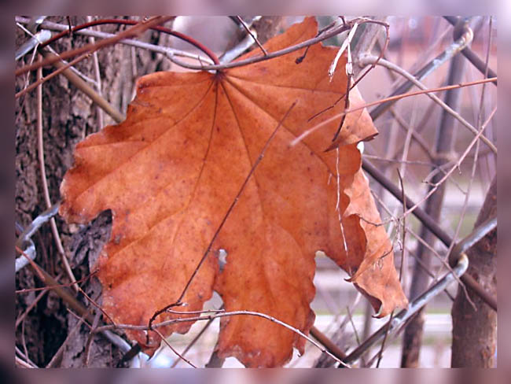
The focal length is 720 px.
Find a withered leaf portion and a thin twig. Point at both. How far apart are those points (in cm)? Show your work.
Withered leaf portion: pixel (207, 176), depth ≈ 33.4 cm
Thin twig: pixel (218, 315), depth ≈ 28.4 cm
Offset in the image plane ≈ 5.7 cm
Depth offset = 33.4 - 28.4 = 5.0 cm
Total distance = √(offset in the image plane² + depth offset²) = √(5.7² + 5.0²) = 7.6 cm
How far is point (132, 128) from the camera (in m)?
0.33
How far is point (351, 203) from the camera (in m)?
0.30
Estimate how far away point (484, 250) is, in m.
0.39
